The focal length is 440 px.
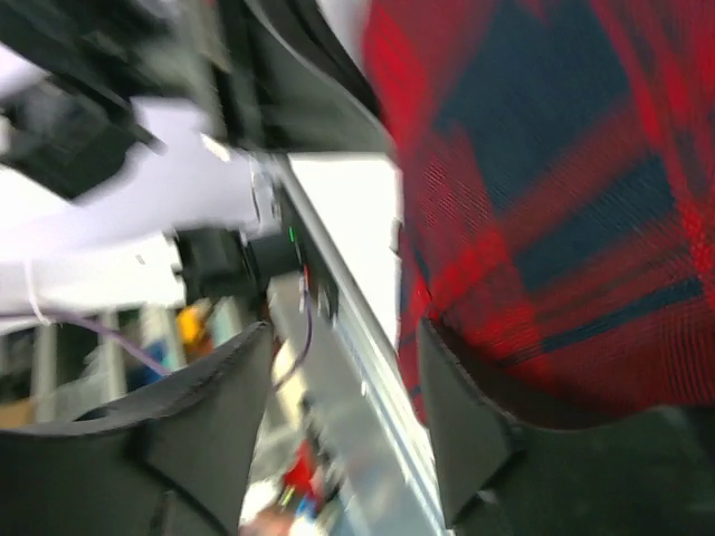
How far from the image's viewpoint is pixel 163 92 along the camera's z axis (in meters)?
0.26

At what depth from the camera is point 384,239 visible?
1.011 feet

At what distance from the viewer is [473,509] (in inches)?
3.24

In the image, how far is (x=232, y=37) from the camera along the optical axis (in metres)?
0.21

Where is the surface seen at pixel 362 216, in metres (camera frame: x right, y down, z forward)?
(0.002, -0.042, 0.337)

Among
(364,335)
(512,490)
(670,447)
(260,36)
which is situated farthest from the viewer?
(364,335)

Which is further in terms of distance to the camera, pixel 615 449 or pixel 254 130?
pixel 254 130

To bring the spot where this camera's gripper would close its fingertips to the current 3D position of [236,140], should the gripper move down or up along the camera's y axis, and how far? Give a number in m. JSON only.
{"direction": "up", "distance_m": 0.092}

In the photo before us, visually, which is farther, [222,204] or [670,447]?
[222,204]

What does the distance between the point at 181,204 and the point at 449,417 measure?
0.76m

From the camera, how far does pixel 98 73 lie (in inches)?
9.95

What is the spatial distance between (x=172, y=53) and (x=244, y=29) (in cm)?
5.6

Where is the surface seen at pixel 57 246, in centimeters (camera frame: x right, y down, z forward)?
(-49.5, -4.1, 71.5)

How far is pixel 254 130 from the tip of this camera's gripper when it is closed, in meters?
0.14

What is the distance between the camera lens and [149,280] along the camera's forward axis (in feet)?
1.46

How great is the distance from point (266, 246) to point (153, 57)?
28.3 centimetres

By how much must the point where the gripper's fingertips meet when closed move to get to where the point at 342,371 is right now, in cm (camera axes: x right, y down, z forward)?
(-1.6, 10.3, 39.0)

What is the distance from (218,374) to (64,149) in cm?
26.5

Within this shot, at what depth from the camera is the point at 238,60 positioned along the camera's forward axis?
0.22 m

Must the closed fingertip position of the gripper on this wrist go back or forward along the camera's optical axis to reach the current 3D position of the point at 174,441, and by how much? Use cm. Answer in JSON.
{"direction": "back", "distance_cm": 7.6}

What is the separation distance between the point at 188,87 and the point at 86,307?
29.1 cm

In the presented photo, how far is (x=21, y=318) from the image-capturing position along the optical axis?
0.41m

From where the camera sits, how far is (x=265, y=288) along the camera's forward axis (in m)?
0.52

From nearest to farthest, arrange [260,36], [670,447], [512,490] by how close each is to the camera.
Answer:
[670,447] < [512,490] < [260,36]

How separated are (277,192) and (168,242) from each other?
0.632ft

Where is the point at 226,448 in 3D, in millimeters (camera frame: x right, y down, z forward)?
(-31, 40, 100)

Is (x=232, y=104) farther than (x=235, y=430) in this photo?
Yes
